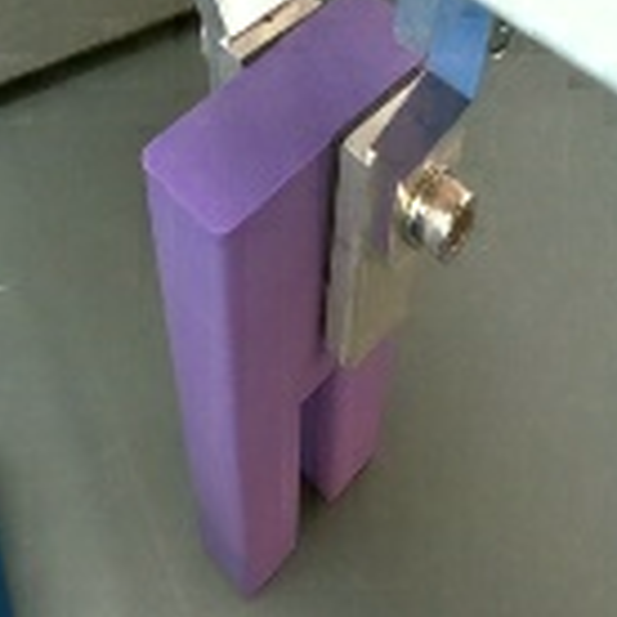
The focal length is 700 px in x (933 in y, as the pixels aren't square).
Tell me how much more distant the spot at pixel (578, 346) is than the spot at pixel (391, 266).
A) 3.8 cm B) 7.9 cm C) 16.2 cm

B

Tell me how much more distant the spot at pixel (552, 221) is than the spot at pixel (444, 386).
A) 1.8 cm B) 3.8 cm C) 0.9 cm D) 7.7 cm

B

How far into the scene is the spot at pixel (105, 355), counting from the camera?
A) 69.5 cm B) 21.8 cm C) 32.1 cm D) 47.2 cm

B

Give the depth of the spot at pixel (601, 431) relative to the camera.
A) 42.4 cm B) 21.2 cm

B

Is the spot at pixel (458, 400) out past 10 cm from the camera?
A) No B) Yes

B

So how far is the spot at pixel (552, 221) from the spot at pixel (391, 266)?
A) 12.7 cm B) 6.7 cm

A

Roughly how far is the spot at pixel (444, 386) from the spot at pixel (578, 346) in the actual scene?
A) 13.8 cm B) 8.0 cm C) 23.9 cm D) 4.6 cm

D

